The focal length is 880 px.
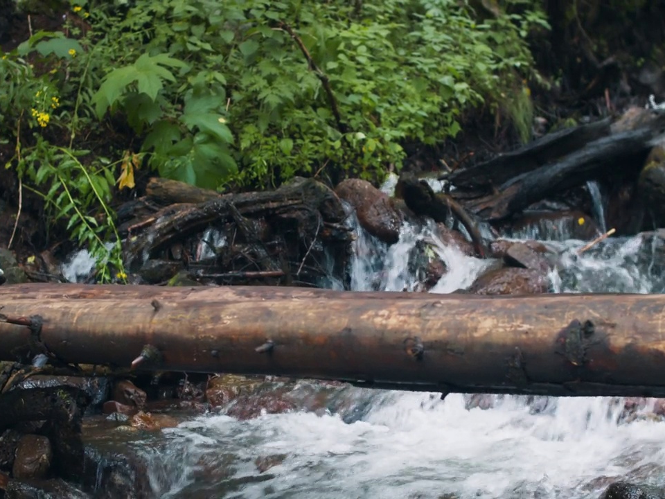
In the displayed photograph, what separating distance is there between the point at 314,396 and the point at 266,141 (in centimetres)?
261

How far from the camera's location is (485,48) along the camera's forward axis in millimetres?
8816

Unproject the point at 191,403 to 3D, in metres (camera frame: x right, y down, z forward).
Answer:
(-0.82, 0.89, 5.15)

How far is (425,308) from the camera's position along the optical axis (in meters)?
2.72

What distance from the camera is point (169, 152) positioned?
22.5 feet

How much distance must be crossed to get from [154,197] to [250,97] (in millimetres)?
1494

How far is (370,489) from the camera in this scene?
13.4 feet

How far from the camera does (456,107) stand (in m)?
8.90

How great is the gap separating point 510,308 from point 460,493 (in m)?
1.68

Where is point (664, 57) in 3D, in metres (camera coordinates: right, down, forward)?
(4.71, -2.73, 12.40)

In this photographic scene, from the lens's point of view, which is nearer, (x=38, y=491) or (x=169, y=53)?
(x=38, y=491)

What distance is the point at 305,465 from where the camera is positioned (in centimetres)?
438

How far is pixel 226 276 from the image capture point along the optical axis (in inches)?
232

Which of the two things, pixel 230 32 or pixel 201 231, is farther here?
pixel 230 32

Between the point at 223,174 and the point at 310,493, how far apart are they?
336cm

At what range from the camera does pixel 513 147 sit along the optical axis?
31.1ft

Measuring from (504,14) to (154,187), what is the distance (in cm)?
559

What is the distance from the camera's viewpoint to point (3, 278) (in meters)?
3.83

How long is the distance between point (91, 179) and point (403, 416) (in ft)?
9.46

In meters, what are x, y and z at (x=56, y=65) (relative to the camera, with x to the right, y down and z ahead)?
(-2.27, -1.52, 7.36)

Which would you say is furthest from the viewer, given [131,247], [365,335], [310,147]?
[310,147]

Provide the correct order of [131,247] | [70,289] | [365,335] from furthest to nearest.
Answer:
[131,247] → [70,289] → [365,335]

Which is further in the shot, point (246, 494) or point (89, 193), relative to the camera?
point (89, 193)
